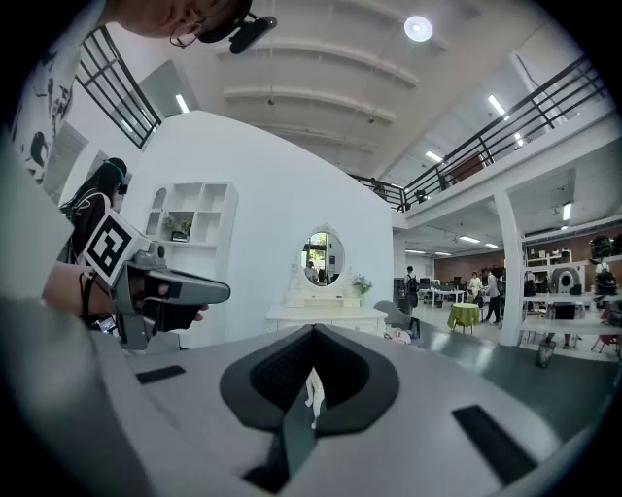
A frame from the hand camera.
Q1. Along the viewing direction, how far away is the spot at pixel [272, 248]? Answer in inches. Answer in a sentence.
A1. Seen from the camera, the spot at pixel [272, 248] lies at a depth of 60.2 in.

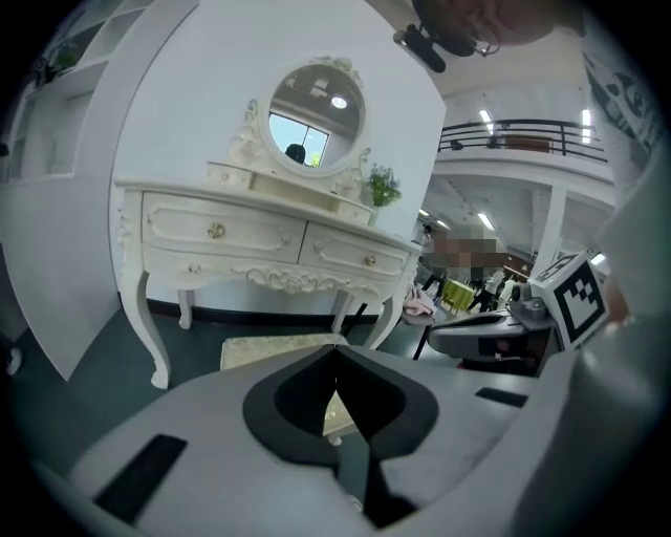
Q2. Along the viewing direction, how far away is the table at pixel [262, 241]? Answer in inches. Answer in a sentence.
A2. Seen from the camera, the table at pixel [262, 241] lies at a depth of 13.6 in.

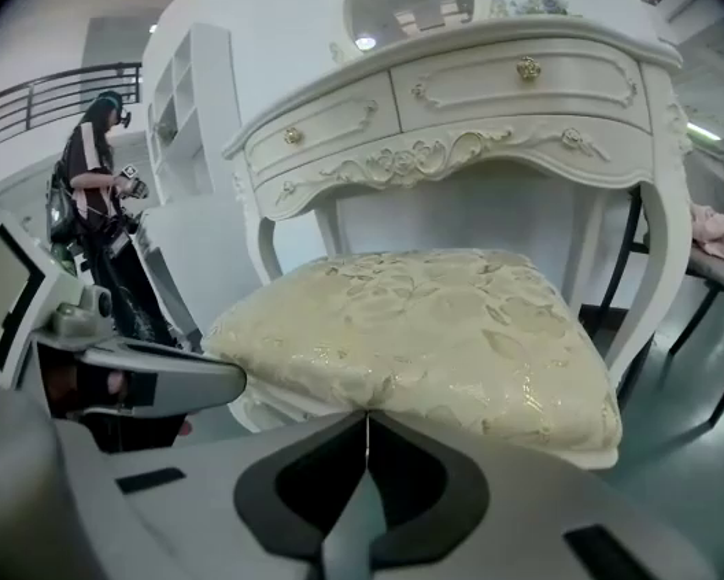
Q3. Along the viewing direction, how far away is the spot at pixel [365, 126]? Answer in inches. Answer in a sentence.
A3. Seen from the camera, the spot at pixel [365, 126] lies at a depth of 12.3 in.

